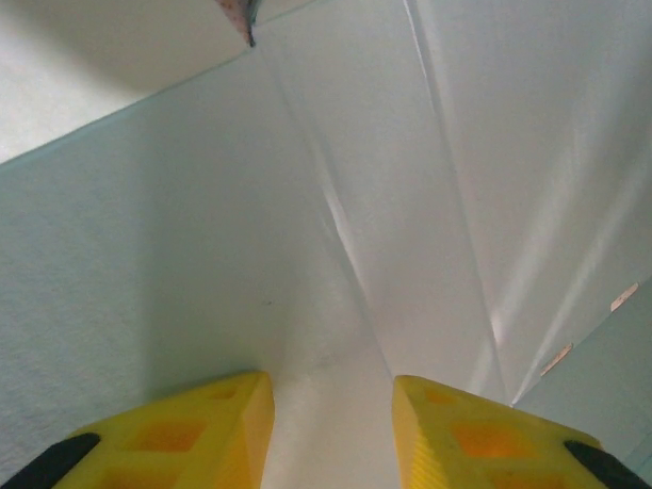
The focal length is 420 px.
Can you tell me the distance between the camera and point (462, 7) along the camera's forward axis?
9.6cm

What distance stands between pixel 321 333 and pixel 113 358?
0.043 m

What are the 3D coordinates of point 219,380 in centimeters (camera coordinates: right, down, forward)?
(-2.2, 2.8, 8.4)

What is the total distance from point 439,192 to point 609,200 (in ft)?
0.299

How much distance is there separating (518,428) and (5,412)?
0.280 ft

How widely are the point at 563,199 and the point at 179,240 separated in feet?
0.401

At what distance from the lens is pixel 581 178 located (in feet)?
0.458

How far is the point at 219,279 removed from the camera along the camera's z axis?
0.270 feet

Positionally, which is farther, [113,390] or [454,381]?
[454,381]

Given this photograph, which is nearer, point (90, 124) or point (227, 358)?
point (90, 124)

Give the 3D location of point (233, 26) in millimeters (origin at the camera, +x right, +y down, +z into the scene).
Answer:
(-16, -39, 73)

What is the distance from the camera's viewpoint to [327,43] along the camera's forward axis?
8.2 centimetres

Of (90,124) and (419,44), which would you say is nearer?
(90,124)

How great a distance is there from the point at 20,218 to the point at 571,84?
0.143 m

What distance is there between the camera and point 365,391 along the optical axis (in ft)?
0.358

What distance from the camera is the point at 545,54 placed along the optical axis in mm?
114

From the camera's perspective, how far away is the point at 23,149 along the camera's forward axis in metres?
0.062

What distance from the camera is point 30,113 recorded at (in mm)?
61

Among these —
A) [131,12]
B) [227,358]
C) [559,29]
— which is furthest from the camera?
[559,29]

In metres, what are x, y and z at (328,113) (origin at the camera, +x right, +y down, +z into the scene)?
(0.001, -0.027, 0.086)

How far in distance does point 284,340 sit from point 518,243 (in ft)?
0.265

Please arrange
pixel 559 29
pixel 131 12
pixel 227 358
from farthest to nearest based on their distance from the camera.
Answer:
pixel 559 29 > pixel 227 358 > pixel 131 12

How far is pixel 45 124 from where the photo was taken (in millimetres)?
63
